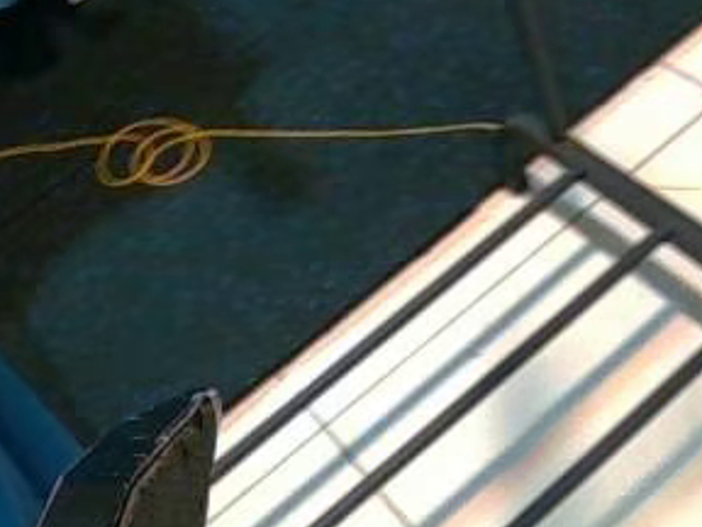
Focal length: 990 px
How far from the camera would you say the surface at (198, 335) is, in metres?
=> Estimated at 1.077 m.
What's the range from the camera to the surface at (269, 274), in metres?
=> 1.090 m, roughly.
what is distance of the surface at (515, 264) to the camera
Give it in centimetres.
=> Its depth is about 98.8 cm.
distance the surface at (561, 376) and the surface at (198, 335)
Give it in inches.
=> The distance is about 15.8 in.
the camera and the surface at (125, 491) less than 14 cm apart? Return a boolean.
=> True
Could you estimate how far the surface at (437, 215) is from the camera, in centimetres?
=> Depth: 104.7 cm.
